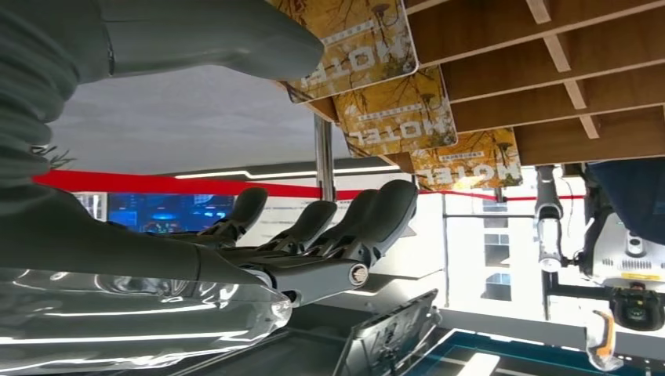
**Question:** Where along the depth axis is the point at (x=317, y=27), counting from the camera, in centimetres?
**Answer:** 15.1

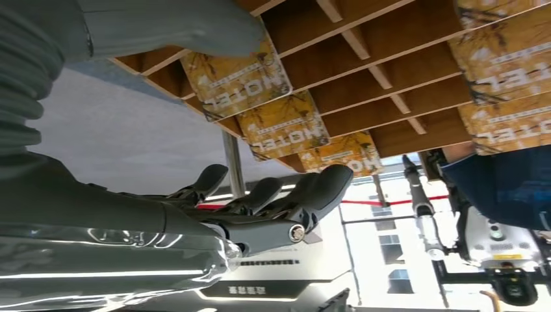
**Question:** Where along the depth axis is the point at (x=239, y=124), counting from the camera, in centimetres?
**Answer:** 24.6

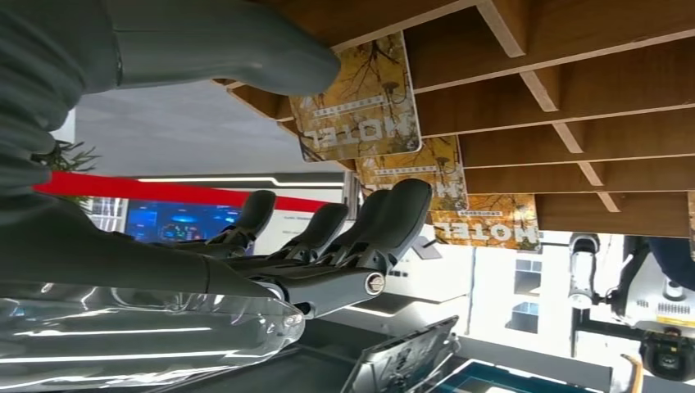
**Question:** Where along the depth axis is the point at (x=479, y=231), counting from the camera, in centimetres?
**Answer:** 25.6

